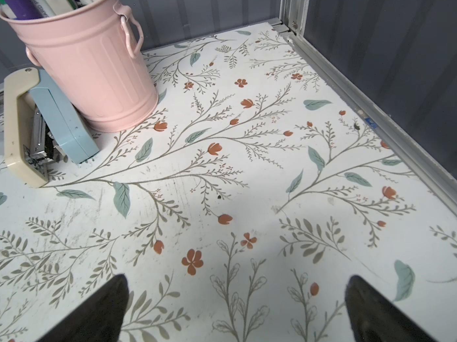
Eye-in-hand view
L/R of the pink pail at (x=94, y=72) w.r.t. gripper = left
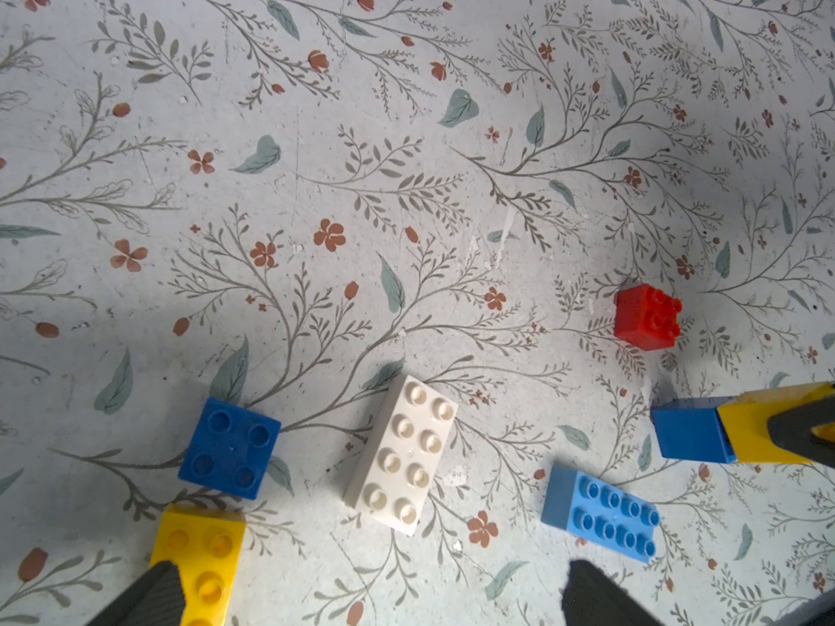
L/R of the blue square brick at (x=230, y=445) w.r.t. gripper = left
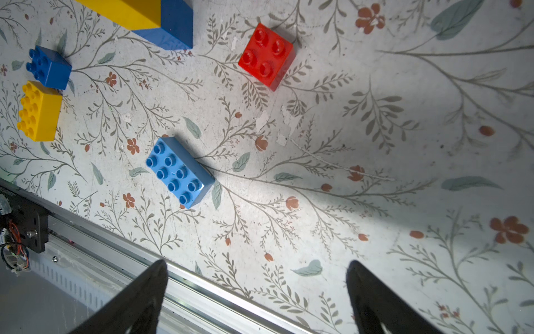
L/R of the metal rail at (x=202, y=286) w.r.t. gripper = left
